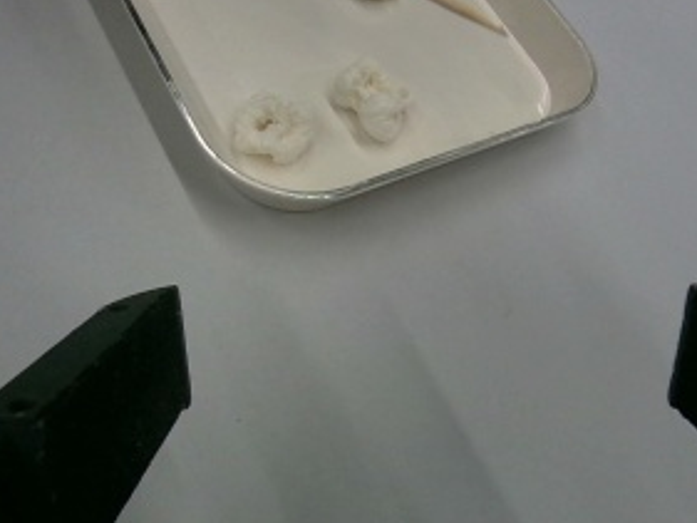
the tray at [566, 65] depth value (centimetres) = 20
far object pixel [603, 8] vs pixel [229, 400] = pixel [603, 8]
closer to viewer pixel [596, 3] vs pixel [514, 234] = pixel [514, 234]
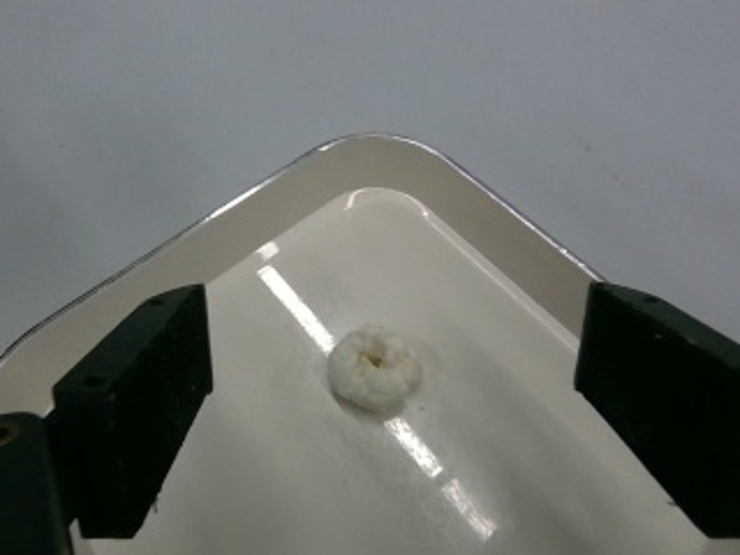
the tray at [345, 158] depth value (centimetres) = 16
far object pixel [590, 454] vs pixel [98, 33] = pixel [98, 33]
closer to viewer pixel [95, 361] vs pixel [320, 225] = pixel [95, 361]
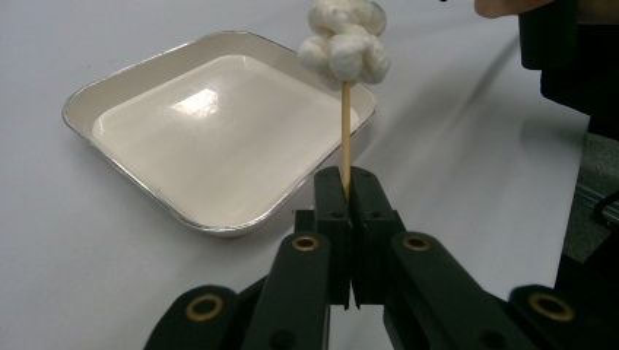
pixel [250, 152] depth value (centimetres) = 19
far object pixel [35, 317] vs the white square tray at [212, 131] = white square tray at [212, 131]
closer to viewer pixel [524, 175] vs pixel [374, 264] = pixel [374, 264]
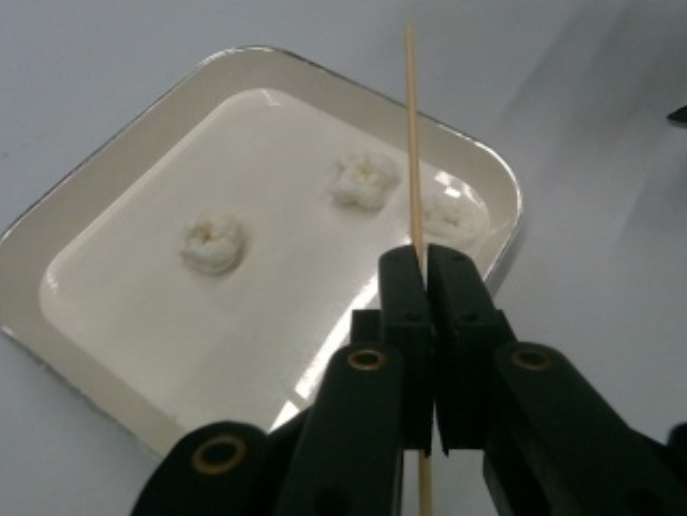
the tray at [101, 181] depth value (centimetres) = 19
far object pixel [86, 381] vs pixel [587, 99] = pixel [587, 99]
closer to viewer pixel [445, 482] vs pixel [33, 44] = pixel [445, 482]
